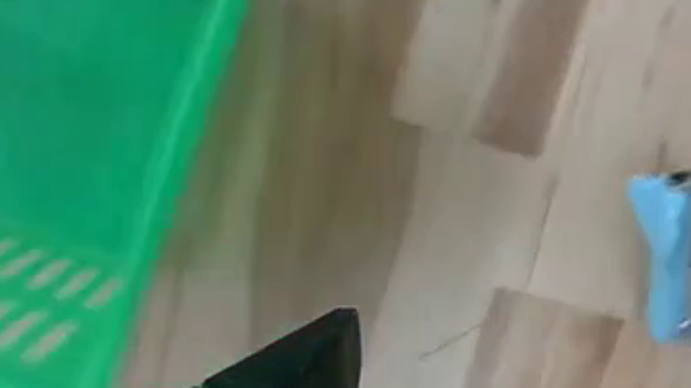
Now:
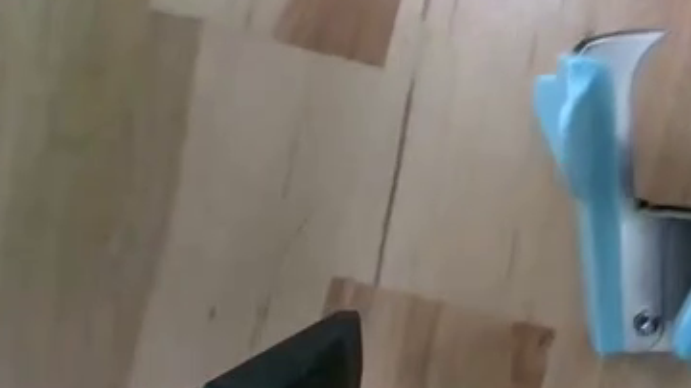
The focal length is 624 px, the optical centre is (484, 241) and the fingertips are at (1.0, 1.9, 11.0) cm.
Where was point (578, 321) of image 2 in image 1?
[640, 316]
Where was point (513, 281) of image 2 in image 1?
[604, 291]
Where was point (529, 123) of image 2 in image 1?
[625, 203]
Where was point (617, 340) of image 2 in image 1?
[665, 335]
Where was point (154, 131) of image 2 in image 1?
[391, 195]
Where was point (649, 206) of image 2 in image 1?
out of view
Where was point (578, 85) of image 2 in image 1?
[672, 214]
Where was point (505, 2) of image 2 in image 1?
[616, 125]
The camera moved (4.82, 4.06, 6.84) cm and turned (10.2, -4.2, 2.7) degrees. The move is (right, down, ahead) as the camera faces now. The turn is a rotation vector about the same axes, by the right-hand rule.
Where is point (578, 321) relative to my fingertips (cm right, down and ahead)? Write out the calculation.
Same point in image 1: (640, 316)
Lens distortion: small
Corrected for the turn = (640, 316) rotated by (-10.2, 4.2, -2.7) degrees = (703, 426)
Shift in x = 703 - 578 = 125 px
Pixels from centre = 703 - 484 = 219 px
Depth = (focal length · move right - pixels from centre · move ahead) / shift = (624 · 4.82 - 219 · 6.84) / 125 = (3007.68 - 1497.96) / 125 = 1509.72 / 125 = 12.1 cm
Right of the camera = (x - centre x) · depth / focal length = (578 - 484) · 12.1 / 624 = 1.8 cm
Down from the camera = (y - centre y) · depth / focal length = (321 - 241) · 12.1 / 624 = 1.6 cm
Offset = (right, down, depth) - fingertips = (1.8, 1.6, 12.1) - (1.0, 1.9, 11.0) = (0.8, -0.3, 1.1) cm
Would the fingertips close on that exact spot? maybe
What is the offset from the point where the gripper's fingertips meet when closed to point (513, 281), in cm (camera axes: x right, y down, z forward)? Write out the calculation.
Same point in image 1: (604, 291)
Lens distortion: small
Corrected for the turn = (604, 291) rotated by (-10.2, 4.2, -2.7) degrees = (662, 400)
Shift in x = 662 - 513 = 149 px
Pixels from centre = 662 - 484 = 178 px
Depth = (focal length · move right - pixels from centre · move ahead) / shift = (624 · 4.82 - 178 · 6.84) / 149 = (3007.68 - 1217.52) / 149 = 1790.16 / 149 = 12.0 cm
Right of the camera = (x - centre x) · depth / focal length = (513 - 484) · 12.0 / 624 = 0.6 cm
Down from the camera = (y - centre y) · depth / focal length = (281 - 241) · 12.0 / 624 = 0.8 cm
Offset = (right, down, depth) - fingertips = (0.6, 0.8, 12.0) - (1.0, 1.9, 11.0) = (-0.4, -1.1, 1.0) cm
Would the fingertips close on that exact spot? maybe
